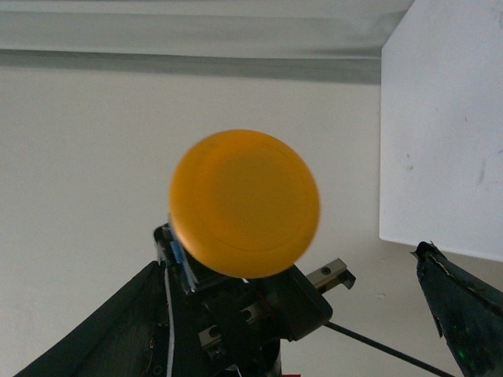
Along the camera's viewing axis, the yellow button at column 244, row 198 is 7.7 cm out.
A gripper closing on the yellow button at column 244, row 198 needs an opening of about 3.8 cm.
